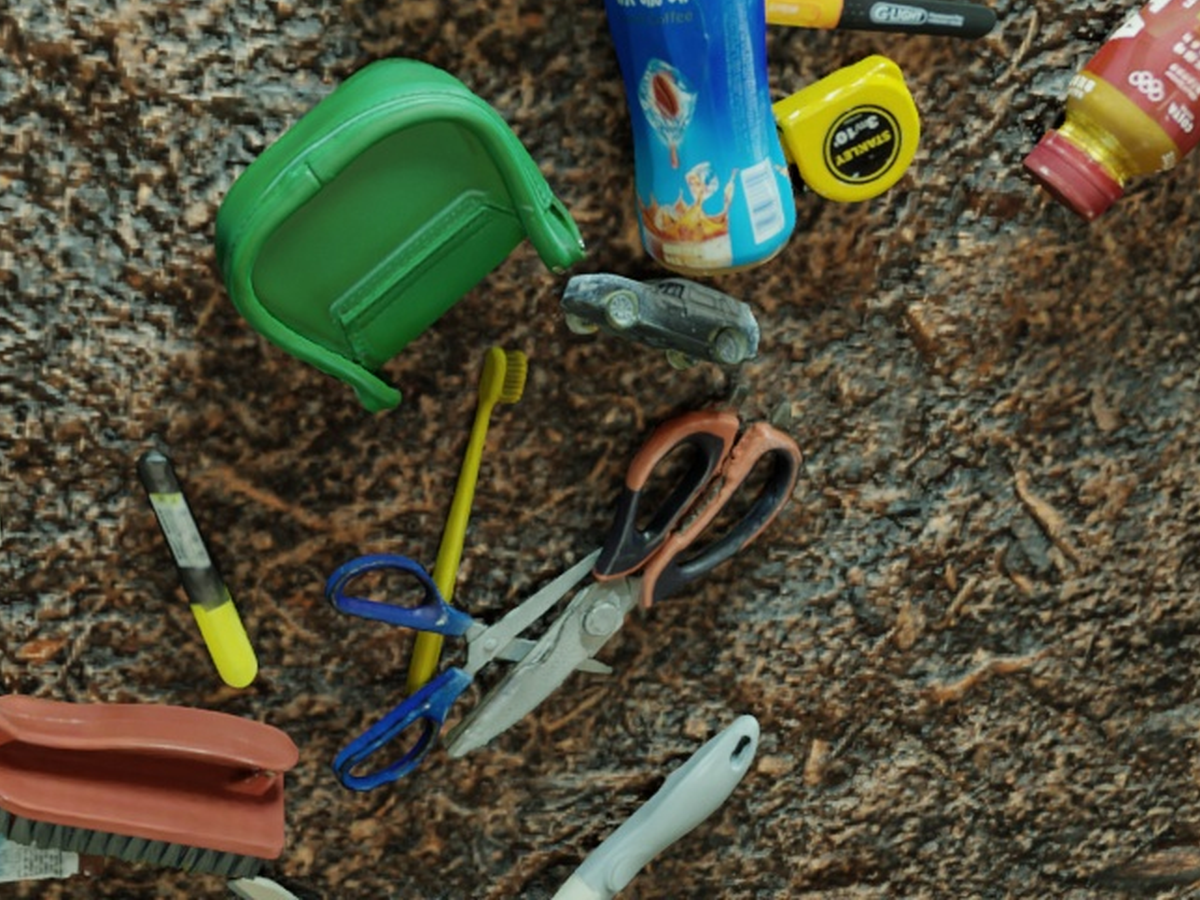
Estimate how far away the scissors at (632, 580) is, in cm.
78.7
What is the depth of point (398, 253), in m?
0.66
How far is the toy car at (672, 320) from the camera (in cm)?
74.7
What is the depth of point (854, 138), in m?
0.72
